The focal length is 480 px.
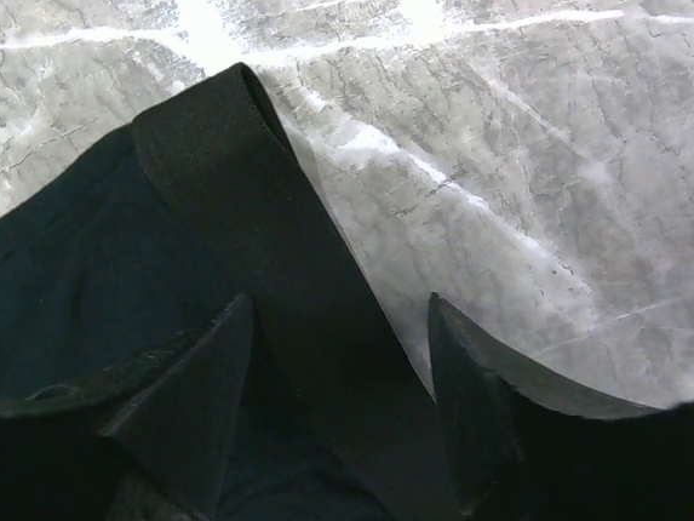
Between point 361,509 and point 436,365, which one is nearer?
point 436,365

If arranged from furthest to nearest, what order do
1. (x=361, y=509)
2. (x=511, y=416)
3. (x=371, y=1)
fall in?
1. (x=361, y=509)
2. (x=371, y=1)
3. (x=511, y=416)

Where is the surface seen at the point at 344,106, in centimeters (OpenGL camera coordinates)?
(-0.1, 4.4, -13.5)

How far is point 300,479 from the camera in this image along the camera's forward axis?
165mm

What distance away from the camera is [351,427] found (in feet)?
0.510

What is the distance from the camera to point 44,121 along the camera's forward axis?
0.145 m

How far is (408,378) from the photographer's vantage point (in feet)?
0.501

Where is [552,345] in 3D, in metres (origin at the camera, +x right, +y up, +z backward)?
(0.066, -0.027, -0.151)

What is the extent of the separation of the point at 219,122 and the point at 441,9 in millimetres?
68

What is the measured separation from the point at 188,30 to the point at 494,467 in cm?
13.2

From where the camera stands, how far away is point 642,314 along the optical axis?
14.5 cm

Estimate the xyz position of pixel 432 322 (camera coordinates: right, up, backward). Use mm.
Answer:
(25, -18, -139)

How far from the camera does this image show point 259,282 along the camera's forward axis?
0.144m

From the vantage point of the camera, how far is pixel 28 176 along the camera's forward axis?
151mm

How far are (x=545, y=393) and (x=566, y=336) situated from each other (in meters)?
0.084

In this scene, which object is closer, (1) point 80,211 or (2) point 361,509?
(1) point 80,211

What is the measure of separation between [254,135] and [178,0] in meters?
0.043

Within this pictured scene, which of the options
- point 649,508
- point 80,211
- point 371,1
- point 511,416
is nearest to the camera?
point 649,508

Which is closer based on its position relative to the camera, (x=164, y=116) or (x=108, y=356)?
(x=164, y=116)

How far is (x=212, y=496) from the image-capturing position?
0.373 ft

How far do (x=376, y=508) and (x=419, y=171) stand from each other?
4.59 inches

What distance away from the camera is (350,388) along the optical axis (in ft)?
0.499

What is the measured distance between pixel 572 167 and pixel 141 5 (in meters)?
0.130
